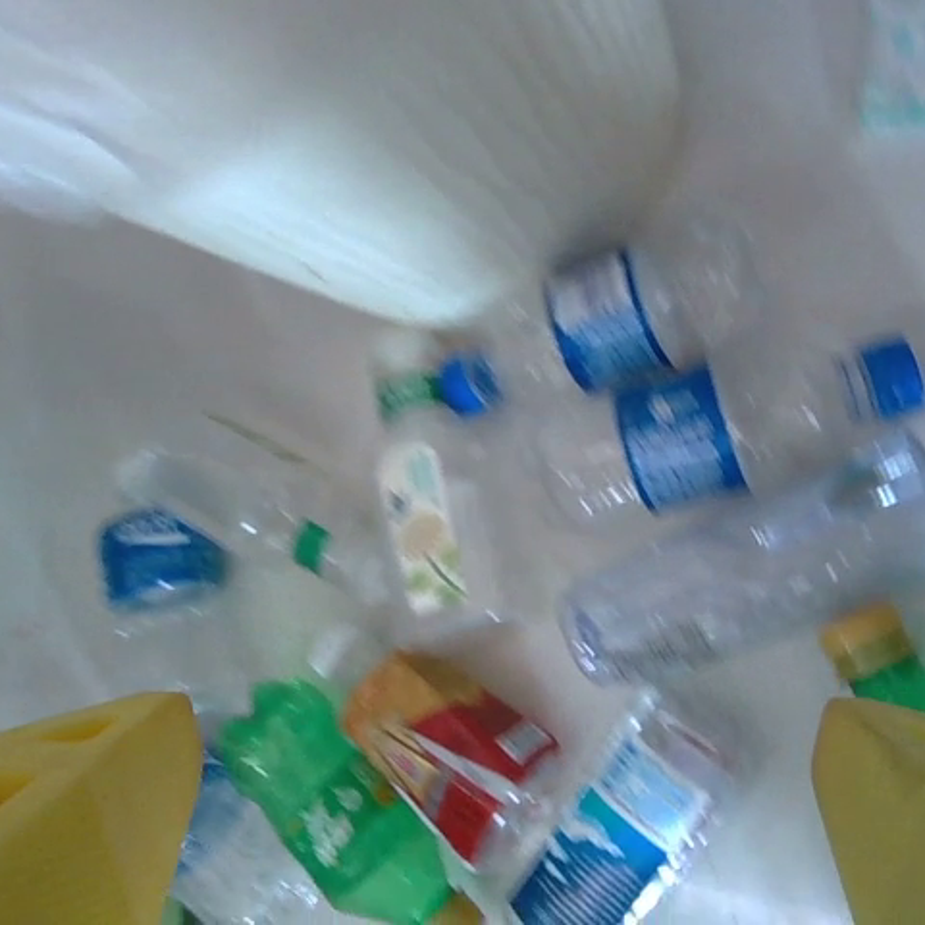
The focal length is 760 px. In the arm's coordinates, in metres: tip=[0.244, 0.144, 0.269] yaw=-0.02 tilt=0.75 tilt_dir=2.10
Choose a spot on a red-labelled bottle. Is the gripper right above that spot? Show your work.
Red-labelled bottle: at (463, 742)
Where the gripper would land: (752, 631)
Offset right in the image ~ -0.119 m
Offset up in the image ~ -0.050 m
Image right, in the arm's axes = (cos(yaw), sin(yaw)) = (cos(-0.02), sin(-0.02)) = (1.000, -0.020)
Image up, in the arm's axes = (-sin(yaw), cos(yaw)) = (0.020, 1.000)
Move = offset right * image right + offset up * image up = -0.119 * (1.000, -0.020) + (-0.050) * (0.020, 1.000) = (-0.120, -0.048) m
Target = tip + move = (0.244, 0.144) + (-0.120, -0.048) = (0.124, 0.096) m
Distance to move = sqrt((-0.120)**2 + (-0.048)**2) = 0.129 m
Lined up (within 0.02 m)? 0.129 >= 0.02, so no
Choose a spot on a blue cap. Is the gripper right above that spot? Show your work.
Blue cap: at (889, 378)
Where the gripper would land: (752, 631)
Offset right in the image ~ 0.052 m
Offset up in the image ~ 0.095 m
Image right, in the arm's axes = (cos(yaw), sin(yaw)) = (cos(-0.02), sin(-0.02)) = (1.000, -0.020)
Image up, in the arm's axes = (-sin(yaw), cos(yaw)) = (0.020, 1.000)
Move = offset right * image right + offset up * image up = 0.052 * (1.000, -0.020) + 0.095 * (0.020, 1.000) = (0.054, 0.094) m
Target = tip + move = (0.244, 0.144) + (0.054, 0.094) = (0.298, 0.238) m
Distance to move = sqrt(0.054**2 + 0.094**2) = 0.108 m
Lined up (within 0.02 m)? 0.108 >= 0.02, so no
